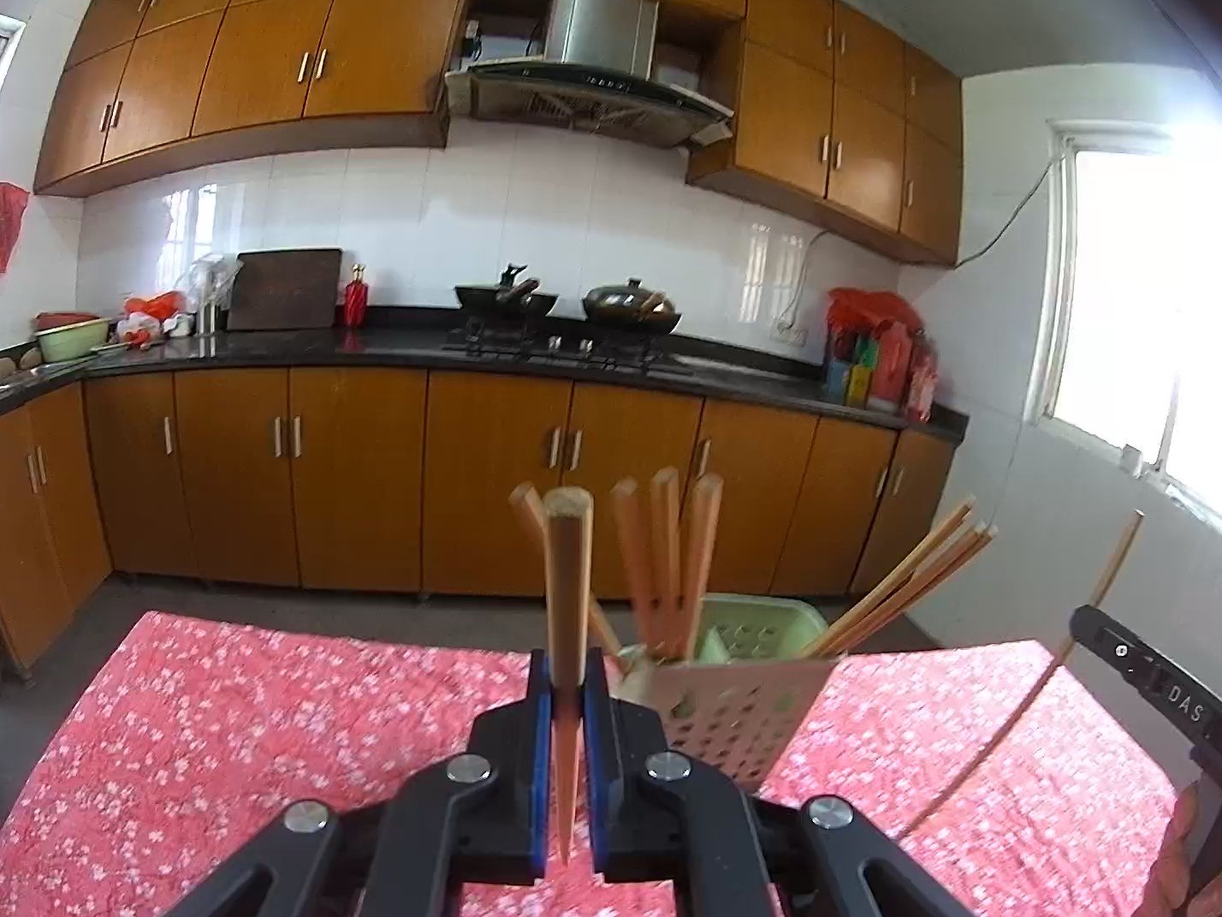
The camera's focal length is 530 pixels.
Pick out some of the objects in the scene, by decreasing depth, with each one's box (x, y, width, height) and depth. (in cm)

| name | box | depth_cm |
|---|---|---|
| red plastic bag | [827, 288, 97, 48] | 167.5 |
| red bottle | [343, 264, 26, 64] | 149.7 |
| dark cutting board | [228, 248, 113, 82] | 145.1 |
| gas stove | [442, 317, 250, 60] | 142.9 |
| red plastic bag | [123, 291, 63, 31] | 133.8 |
| plastic utensil basket | [618, 595, 219, 196] | 28.4 |

